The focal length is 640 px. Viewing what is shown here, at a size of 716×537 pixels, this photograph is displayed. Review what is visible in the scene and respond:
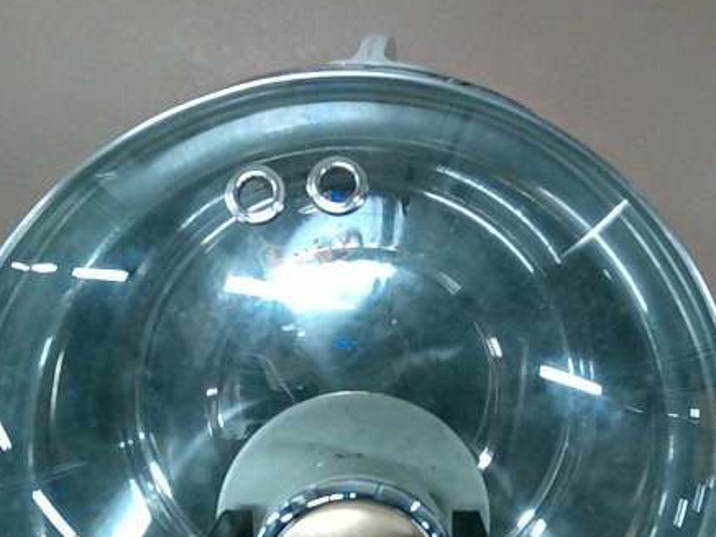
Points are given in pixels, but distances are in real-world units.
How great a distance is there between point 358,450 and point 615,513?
9.3cm

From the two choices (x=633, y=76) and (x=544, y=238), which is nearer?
(x=544, y=238)

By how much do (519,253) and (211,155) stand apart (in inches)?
3.78

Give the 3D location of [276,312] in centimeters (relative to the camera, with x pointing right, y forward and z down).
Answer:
(-2.5, 19.7, 1.4)

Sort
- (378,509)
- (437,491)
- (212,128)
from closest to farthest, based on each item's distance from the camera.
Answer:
(378,509), (437,491), (212,128)

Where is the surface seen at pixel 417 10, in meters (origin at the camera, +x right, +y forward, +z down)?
(0.029, 0.312, -0.124)

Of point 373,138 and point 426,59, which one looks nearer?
point 373,138

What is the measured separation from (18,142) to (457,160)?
9.18 inches

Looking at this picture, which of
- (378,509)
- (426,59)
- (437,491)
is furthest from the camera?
(426,59)

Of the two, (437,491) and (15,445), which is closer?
(437,491)

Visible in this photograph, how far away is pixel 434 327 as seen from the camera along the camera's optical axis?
7.82 inches

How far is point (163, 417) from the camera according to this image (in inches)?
7.97

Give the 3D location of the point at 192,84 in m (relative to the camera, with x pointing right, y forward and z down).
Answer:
(-0.079, 0.314, -0.088)

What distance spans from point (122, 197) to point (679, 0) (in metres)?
0.281

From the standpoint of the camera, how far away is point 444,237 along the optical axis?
0.638ft

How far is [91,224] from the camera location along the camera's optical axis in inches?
7.36

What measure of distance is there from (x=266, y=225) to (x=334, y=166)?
0.027m

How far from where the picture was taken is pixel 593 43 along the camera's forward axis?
0.312m

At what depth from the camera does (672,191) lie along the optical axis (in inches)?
12.48

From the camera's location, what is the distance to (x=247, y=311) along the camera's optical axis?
0.198m

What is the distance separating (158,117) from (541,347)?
5.17 inches

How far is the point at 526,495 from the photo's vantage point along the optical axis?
200mm

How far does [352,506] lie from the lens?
137 mm
